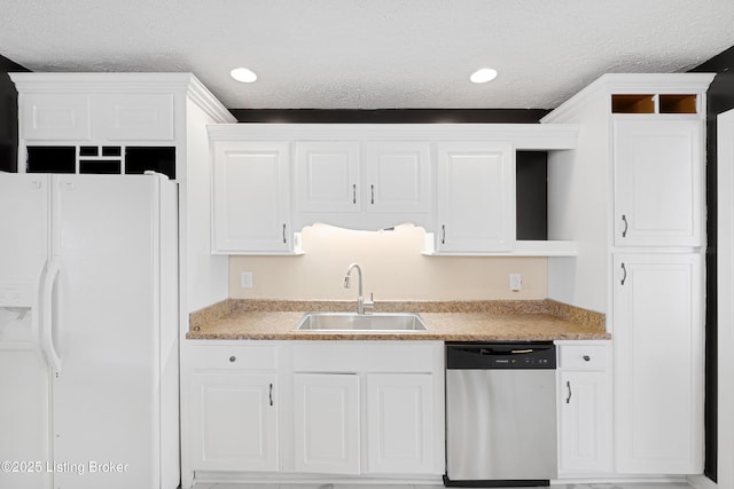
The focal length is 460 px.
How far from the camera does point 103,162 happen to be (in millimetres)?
2508

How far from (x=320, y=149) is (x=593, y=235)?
1.72m

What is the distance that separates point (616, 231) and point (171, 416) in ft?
8.61

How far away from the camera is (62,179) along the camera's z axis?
2197 mm

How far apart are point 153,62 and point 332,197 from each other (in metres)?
1.23

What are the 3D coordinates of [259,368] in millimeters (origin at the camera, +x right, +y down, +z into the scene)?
(-596, 689, 2537)

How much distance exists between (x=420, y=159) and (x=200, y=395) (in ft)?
6.24

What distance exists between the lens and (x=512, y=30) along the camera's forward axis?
2.12 m

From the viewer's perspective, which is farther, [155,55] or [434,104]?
[434,104]

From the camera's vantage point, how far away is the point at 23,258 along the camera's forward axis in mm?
2174

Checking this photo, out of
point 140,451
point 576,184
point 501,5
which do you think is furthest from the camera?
point 576,184

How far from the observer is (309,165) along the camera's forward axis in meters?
2.88

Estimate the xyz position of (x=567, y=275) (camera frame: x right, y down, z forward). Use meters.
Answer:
(1.32, 0.20, 3.01)

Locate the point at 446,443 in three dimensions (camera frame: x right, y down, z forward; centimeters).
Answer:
(44, 110, 251)

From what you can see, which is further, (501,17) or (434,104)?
(434,104)

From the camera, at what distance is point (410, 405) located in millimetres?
2521

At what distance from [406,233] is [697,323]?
179 cm

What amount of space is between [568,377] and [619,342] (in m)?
0.34

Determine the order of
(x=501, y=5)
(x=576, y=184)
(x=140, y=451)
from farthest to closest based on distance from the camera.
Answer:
(x=576, y=184), (x=140, y=451), (x=501, y=5)

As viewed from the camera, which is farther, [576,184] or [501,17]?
[576,184]

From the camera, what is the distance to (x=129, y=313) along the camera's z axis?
2.24m

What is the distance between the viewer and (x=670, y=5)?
6.29 ft

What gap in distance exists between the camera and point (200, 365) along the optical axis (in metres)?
2.54
